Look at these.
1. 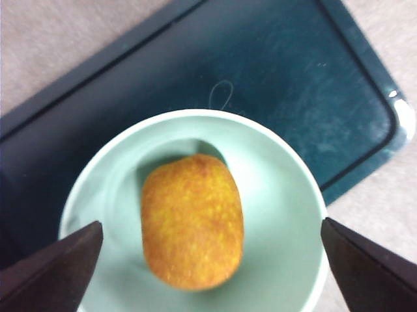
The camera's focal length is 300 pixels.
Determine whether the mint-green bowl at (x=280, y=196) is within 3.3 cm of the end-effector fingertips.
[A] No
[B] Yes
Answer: [A]
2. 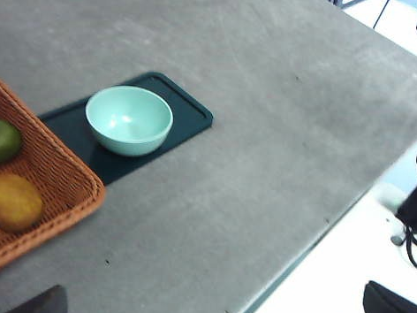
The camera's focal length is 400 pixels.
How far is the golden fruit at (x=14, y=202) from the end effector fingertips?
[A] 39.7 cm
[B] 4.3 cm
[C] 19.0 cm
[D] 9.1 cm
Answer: [A]
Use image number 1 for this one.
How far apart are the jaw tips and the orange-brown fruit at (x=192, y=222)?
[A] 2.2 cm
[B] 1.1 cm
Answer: [A]
